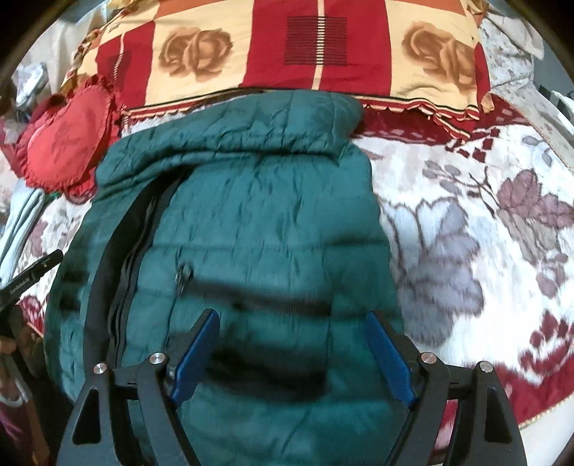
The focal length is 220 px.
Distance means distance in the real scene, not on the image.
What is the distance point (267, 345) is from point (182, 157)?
0.23 meters

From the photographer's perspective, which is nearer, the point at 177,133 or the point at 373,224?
the point at 373,224

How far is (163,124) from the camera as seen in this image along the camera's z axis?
0.29 m

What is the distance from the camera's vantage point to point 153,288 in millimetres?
152

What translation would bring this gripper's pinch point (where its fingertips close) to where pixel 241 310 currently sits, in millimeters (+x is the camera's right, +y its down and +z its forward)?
(-31, -1, 5)

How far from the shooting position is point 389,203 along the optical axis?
19.3 cm

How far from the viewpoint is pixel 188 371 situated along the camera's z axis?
0.07 m

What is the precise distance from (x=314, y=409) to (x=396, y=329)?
2.50 inches

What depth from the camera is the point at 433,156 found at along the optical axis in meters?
0.24

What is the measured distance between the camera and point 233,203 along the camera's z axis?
183 millimetres

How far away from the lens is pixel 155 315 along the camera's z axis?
0.14 metres

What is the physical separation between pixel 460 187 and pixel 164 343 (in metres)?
0.34

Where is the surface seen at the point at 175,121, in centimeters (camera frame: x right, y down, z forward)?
(-18.7, -21.8, 28.0)

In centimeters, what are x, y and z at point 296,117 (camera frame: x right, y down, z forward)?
(0.8, -14.8, 20.6)

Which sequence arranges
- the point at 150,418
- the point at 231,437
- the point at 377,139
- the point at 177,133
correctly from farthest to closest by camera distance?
the point at 377,139, the point at 177,133, the point at 231,437, the point at 150,418

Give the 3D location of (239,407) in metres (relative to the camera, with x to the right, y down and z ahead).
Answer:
(-0.029, 0.089, 0.103)

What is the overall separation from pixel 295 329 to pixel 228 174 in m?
0.17

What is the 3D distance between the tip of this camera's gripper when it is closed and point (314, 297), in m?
0.02

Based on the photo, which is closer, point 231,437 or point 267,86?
point 231,437

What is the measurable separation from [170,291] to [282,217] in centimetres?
10.2

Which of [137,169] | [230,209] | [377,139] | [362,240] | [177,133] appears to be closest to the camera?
[362,240]

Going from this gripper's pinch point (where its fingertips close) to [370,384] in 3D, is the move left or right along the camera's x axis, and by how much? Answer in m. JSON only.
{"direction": "right", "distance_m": 0.043}

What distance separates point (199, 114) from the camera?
0.865ft

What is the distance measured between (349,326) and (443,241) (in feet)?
0.41

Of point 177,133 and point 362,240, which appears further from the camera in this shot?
point 177,133

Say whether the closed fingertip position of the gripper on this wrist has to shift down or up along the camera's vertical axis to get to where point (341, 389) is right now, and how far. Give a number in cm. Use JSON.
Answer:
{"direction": "down", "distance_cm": 3.6}

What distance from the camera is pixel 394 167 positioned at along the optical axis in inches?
8.76
